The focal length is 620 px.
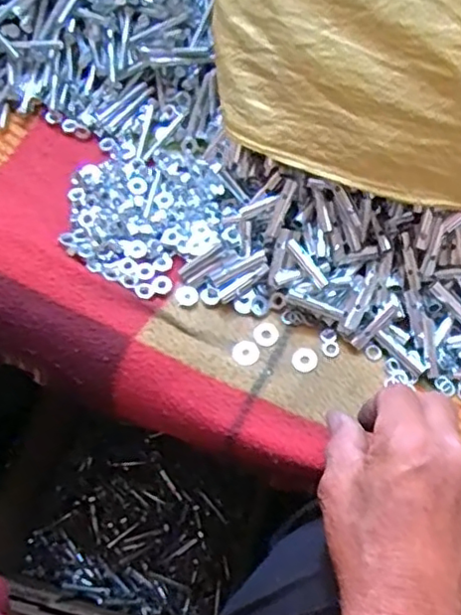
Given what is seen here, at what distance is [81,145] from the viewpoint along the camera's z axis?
53.7cm

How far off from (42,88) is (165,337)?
0.815ft

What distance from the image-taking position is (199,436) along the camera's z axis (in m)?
0.455

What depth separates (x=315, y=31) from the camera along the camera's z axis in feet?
1.294

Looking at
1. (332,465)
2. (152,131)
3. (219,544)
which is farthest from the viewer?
(219,544)

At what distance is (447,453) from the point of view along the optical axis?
12.58 inches

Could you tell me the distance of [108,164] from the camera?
1.702 feet

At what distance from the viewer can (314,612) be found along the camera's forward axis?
353 mm

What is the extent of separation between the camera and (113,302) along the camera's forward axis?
1.518ft

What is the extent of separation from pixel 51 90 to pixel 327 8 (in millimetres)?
258

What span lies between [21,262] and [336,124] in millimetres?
247

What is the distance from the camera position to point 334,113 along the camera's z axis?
0.406m

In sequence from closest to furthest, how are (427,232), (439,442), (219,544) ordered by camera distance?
1. (439,442)
2. (427,232)
3. (219,544)

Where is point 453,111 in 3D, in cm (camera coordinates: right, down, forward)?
(13.9, -12.1, 37.8)

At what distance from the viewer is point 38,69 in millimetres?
537

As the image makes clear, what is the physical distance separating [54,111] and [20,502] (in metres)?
0.482

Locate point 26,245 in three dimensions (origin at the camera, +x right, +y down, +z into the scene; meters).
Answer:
(-0.150, -0.045, 0.474)

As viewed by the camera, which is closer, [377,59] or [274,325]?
[377,59]

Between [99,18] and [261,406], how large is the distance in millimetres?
346

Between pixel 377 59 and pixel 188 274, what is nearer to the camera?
pixel 377 59

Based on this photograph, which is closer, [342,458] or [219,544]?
[342,458]

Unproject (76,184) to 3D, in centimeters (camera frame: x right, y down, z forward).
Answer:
(-12.3, -9.9, 51.3)

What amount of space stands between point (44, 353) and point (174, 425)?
11.0 cm
